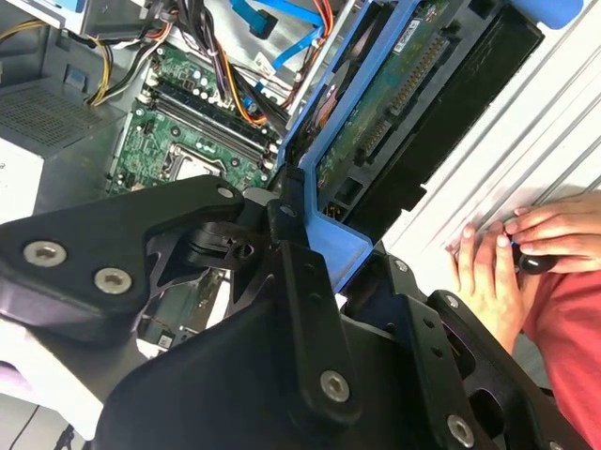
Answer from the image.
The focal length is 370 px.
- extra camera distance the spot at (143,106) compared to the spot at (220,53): 3.2 inches
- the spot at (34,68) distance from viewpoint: 15.6 inches
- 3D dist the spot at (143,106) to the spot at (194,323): 10.0 inches
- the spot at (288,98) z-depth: 13.8 inches
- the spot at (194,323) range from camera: 17.0 inches
